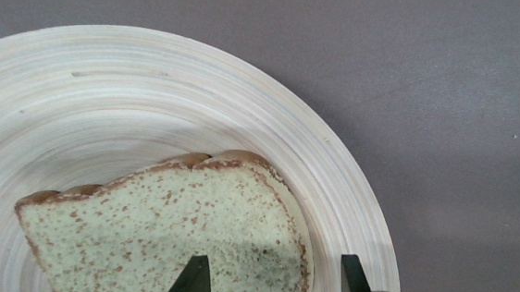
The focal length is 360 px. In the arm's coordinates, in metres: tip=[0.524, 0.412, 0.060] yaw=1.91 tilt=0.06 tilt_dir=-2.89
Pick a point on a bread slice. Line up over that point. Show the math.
Bread slice: pixel (112, 245)
Spot straight below the gripper: (276, 255)
Error right in the image ≈ -0.087 m
Error up in the image ≈ 0.005 m
Image right, in the arm's axes = (cos(yaw), sin(yaw)) = (cos(1.91), sin(1.91)) = (-0.333, 0.943)
Image up, in the arm's axes = (-sin(yaw), cos(yaw)) = (-0.943, -0.333)
Move = error right * image right + error up * image up = -0.087 * (-0.333, 0.943) + 0.005 * (-0.943, -0.333) = (0.024, -0.084) m
Goal = tip + move = (0.524, 0.412) + (0.024, -0.084) = (0.548, 0.328) m
Length of the move = sqrt(0.024^2 + (-0.084)^2) = 0.087 m
Lined up to begin with (within 0.02 m)? 0.087 >= 0.02, so no
